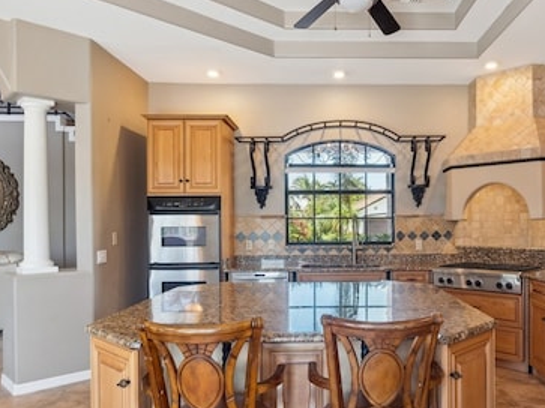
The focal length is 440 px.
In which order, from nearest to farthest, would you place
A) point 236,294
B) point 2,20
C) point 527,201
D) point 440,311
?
point 440,311 → point 236,294 → point 2,20 → point 527,201

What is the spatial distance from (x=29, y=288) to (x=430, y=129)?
179 inches

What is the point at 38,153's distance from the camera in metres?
3.82

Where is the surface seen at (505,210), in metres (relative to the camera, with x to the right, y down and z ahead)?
(2.61, 0.09, 4.87)

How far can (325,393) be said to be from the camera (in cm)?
202

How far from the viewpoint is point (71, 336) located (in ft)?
12.3

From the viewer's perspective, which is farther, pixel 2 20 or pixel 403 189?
pixel 403 189

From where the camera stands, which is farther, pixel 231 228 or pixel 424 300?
pixel 231 228

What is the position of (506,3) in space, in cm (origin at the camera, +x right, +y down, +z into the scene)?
(189, -160, 361)

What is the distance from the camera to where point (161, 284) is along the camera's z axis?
14.4 feet

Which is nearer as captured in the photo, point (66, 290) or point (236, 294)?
point (236, 294)

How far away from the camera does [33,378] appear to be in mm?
3573

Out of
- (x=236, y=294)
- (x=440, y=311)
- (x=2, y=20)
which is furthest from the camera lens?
(x=2, y=20)

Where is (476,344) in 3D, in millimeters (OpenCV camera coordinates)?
(953, 659, 1993)

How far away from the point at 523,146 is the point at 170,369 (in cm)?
413

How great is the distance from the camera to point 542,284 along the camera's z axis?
144 inches

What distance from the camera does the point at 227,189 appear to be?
189 inches

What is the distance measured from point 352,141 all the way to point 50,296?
142 inches

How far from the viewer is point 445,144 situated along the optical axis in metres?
5.27

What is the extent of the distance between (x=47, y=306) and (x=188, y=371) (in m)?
2.67

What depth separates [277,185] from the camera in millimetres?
5312

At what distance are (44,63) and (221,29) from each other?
1.52m

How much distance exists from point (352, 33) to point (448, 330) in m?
3.23
